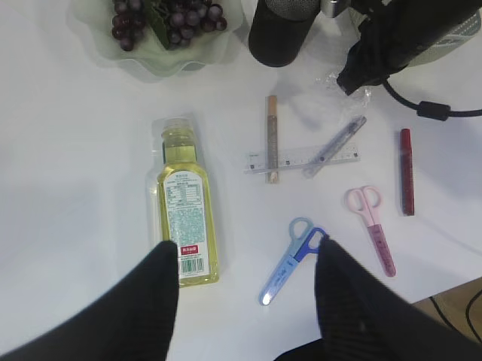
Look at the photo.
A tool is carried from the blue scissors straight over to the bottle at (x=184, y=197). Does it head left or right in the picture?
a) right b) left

b

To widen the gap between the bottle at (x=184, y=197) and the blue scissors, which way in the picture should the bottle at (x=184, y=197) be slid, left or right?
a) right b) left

b

